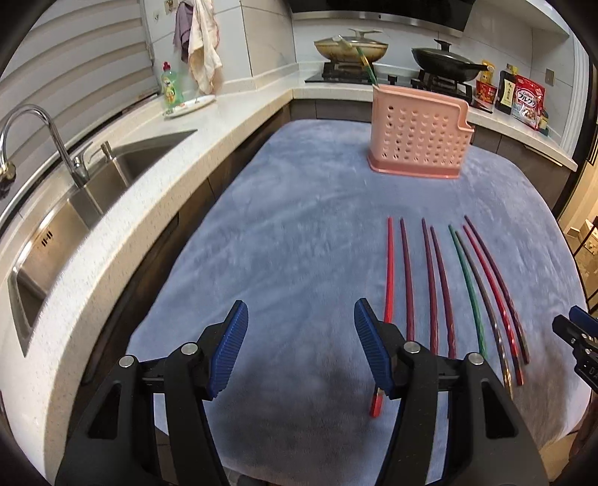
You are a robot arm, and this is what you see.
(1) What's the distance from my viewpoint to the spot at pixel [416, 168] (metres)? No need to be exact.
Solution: 0.35 m
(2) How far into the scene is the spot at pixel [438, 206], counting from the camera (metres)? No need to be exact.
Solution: 0.31 m
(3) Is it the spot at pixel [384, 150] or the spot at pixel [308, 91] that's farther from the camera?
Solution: the spot at pixel [308, 91]
